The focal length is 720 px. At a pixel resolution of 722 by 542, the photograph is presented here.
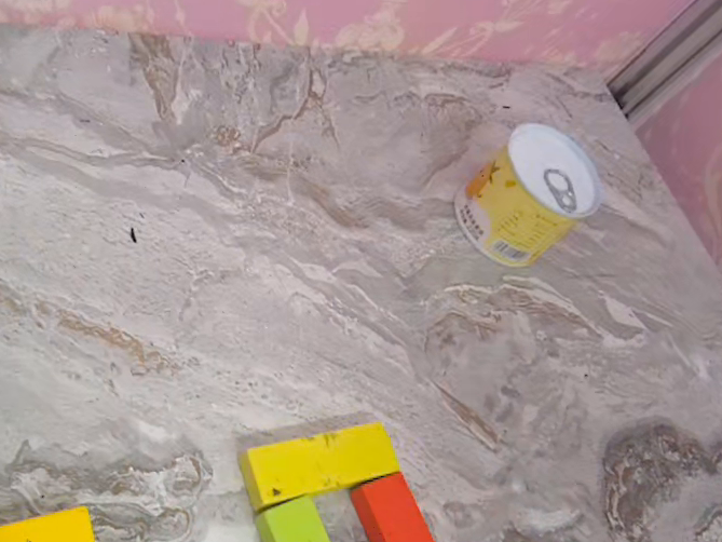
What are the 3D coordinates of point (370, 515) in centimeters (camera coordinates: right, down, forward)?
(0.2, 12.4, 39.9)

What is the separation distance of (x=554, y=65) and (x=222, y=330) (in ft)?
1.561

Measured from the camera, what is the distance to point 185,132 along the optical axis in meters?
0.489

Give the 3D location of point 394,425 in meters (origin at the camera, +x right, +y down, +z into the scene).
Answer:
(0.016, 0.088, 0.453)

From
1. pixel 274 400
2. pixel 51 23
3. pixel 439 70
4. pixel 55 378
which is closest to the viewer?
pixel 55 378

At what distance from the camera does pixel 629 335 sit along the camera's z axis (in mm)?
608

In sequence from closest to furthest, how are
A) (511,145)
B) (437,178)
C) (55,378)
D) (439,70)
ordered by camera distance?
(55,378) → (511,145) → (437,178) → (439,70)

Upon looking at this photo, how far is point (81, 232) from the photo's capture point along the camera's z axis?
0.406m

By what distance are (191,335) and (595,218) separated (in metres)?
0.386

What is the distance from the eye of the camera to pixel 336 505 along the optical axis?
40.4 centimetres

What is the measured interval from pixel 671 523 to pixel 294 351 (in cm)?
27.2

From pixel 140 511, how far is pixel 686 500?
377 millimetres

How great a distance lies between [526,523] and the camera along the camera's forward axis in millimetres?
466

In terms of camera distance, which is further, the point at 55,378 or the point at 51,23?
the point at 51,23

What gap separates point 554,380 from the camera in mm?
544

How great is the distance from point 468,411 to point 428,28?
0.315 metres

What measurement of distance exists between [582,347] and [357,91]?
0.803 feet

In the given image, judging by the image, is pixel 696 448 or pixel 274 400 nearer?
pixel 274 400

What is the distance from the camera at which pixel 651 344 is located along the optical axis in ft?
2.014

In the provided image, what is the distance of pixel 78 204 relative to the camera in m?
0.415

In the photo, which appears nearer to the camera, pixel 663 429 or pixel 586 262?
pixel 663 429

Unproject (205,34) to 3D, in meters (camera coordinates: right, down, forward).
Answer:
(-0.121, -0.168, 0.549)

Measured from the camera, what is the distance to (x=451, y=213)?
581mm
